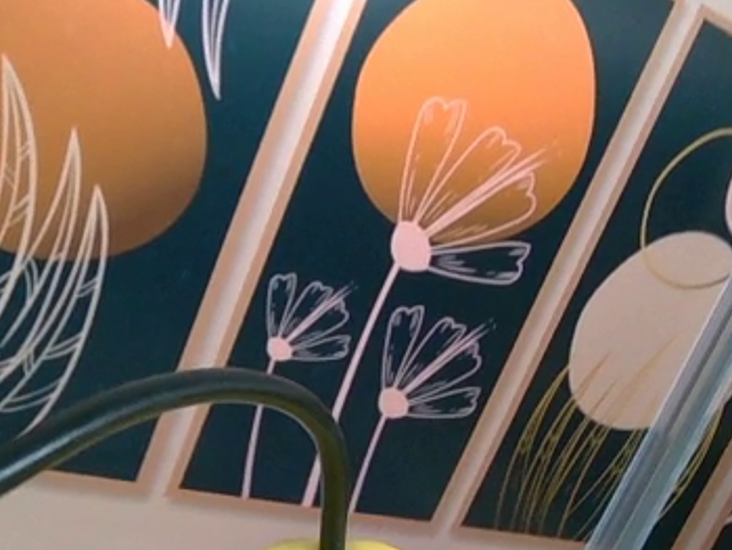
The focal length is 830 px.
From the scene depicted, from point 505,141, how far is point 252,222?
25.9 centimetres

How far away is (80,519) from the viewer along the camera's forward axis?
75.8 cm

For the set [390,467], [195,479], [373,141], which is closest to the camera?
[373,141]

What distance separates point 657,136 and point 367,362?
1.254ft

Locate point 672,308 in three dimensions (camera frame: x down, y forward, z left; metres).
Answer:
(0.039, 0.978, -0.353)

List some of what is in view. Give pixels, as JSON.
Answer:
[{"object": "black cable", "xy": [130, 417]}]

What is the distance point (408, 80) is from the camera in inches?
29.21

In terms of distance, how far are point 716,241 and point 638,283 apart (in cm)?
10.9

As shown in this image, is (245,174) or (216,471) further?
(216,471)

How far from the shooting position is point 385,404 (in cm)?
86.1

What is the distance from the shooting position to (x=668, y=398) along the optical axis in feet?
3.383

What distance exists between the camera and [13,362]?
26.97 inches

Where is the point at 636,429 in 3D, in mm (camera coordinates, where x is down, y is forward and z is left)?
(189, 1029, -330)

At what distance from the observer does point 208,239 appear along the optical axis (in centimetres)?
71.9

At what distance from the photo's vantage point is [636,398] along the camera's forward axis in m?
1.009

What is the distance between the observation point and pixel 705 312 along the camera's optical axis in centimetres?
100.3

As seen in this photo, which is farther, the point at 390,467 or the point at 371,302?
the point at 390,467

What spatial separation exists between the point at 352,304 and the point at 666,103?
1.261ft
